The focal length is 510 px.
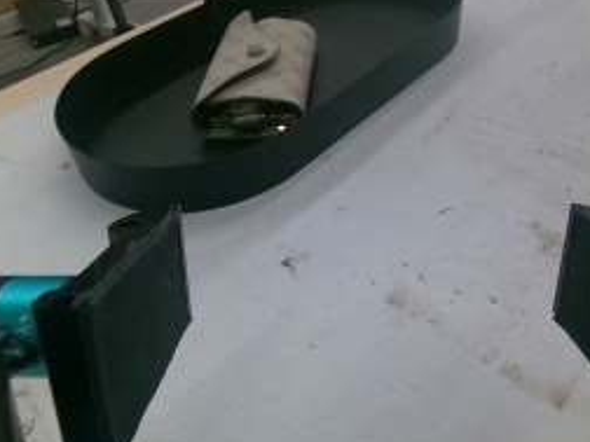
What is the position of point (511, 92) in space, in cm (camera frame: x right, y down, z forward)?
(13.5, -8.0, 30.9)

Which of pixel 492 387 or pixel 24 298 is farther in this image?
pixel 492 387

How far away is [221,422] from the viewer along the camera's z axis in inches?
6.93

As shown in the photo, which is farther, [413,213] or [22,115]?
[22,115]

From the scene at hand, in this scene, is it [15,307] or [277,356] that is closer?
[15,307]

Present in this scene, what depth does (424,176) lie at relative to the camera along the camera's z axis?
10.08 inches

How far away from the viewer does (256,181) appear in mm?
254

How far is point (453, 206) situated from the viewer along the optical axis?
23.8 cm

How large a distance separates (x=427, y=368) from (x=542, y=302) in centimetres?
5.5

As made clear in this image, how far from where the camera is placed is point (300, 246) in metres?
0.231

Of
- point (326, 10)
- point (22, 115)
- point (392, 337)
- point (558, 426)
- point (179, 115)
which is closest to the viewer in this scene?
point (558, 426)

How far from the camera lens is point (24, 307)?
78 millimetres

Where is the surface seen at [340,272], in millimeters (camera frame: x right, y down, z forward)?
(20, 22, 218)

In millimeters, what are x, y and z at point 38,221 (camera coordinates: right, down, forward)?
(-129, 0, 264)

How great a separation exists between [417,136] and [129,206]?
0.522 ft

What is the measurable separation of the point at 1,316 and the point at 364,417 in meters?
0.126

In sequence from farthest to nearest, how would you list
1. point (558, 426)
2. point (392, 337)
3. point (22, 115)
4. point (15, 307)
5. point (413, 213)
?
point (22, 115)
point (413, 213)
point (392, 337)
point (558, 426)
point (15, 307)

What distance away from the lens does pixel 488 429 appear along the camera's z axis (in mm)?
162

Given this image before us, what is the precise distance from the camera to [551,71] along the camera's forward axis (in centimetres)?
32.3

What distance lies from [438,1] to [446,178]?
194 millimetres

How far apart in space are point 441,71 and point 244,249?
0.627ft

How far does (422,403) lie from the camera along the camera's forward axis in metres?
0.172

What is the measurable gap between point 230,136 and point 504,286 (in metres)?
0.168
